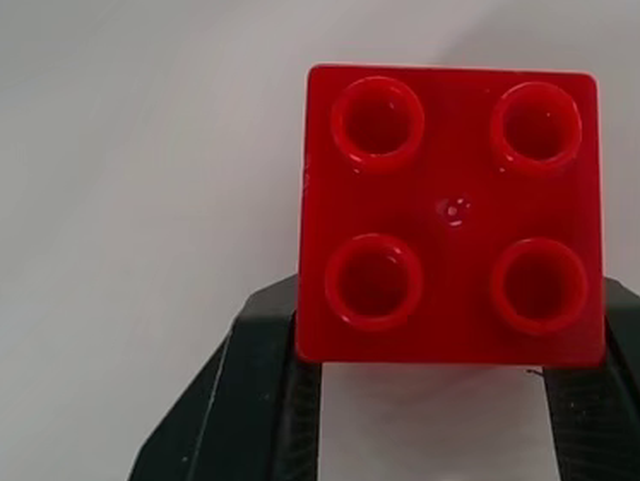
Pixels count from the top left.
Tell me if the red cube would slide into a 7 centimeters opening without touching the sides. (yes/no) Answer: yes
how far away is the red cube from the camera in this shot
Answer in cm. Roughly is fine. Answer: 7
